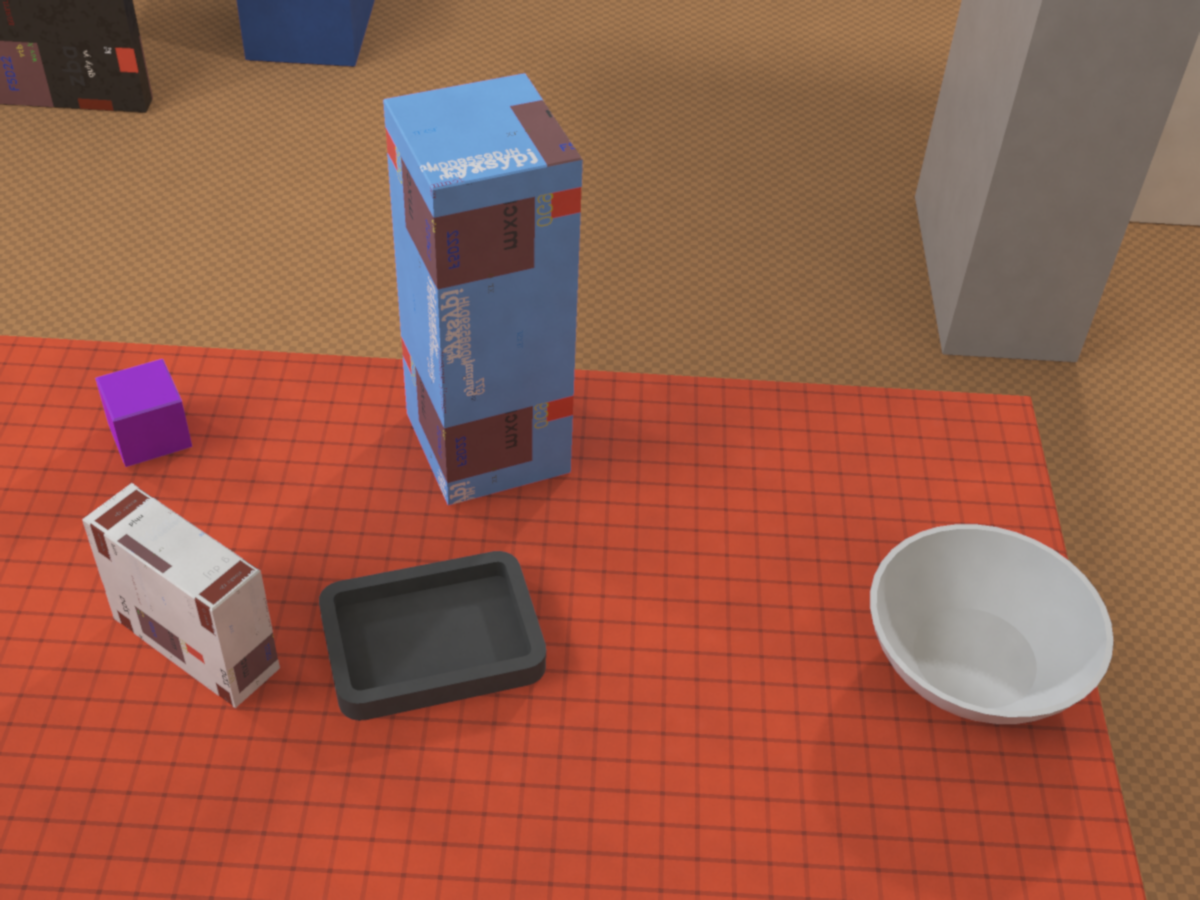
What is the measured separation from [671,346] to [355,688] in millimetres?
1317

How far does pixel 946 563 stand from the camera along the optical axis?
2.435ft

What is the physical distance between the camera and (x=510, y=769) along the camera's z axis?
0.673 meters

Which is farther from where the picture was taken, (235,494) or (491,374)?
(235,494)

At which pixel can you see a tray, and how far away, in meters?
[431, 635], 0.720 meters

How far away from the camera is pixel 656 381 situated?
856 mm

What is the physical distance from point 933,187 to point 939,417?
1331mm

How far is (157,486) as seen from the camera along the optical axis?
2.572ft

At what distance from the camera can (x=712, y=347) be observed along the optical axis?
1.974 meters

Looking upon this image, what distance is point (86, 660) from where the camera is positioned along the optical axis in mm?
705

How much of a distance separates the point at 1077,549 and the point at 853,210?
0.680 m

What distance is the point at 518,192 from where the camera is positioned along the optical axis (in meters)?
0.654

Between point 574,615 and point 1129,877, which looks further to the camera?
point 574,615

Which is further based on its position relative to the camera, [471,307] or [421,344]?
[421,344]

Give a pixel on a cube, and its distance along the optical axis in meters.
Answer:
(144, 412), 0.772 meters

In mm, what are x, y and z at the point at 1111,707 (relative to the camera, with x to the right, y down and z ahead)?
(554, 279, 1597)

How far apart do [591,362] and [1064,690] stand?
1291mm

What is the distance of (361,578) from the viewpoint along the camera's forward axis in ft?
2.389

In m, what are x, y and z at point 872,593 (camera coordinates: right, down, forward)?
(0.130, 0.069, 0.705)
